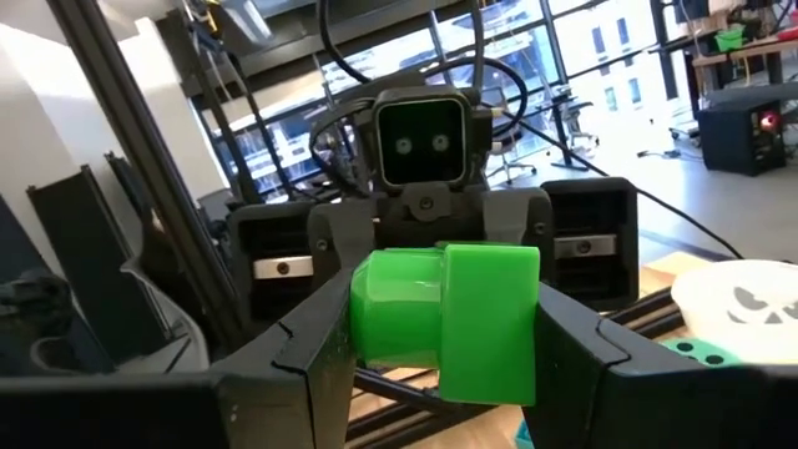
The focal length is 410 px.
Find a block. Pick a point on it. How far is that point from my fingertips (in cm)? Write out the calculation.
Where the fingertips would meet: at (436, 292), depth: about 10.9 cm
Block: at (444, 322), depth: about 8.1 cm
Ahead = object depth - fingertip depth = 8.1 - 10.9 = -2.8 cm
Right of the fingertips: about -0.1 cm
Down from the fingertips: about 0.1 cm
Straight-line distance = sqrt(ahead^2 + right^2 + down^2) = sqrt((-2.8)^2 + (-0.1)^2 + 0.1^2) = 2.8 cm
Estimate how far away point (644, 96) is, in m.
4.33
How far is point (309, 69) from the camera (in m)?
3.92
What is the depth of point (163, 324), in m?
3.36
